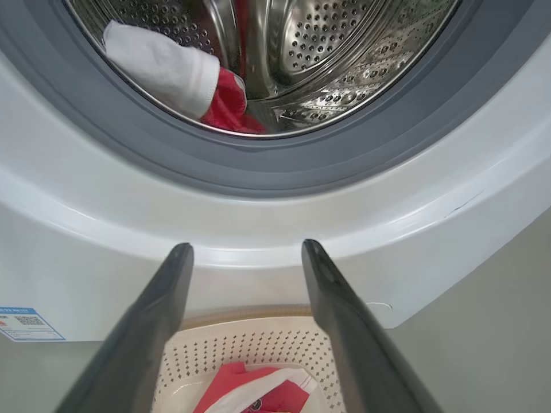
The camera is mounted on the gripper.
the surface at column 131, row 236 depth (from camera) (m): 0.225
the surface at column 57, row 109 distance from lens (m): 0.148
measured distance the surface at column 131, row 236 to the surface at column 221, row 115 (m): 0.133
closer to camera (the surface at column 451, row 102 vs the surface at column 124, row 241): surface at column 451, row 102
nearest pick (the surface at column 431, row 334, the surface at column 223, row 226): surface at column 223, row 226
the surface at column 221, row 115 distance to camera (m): 0.251
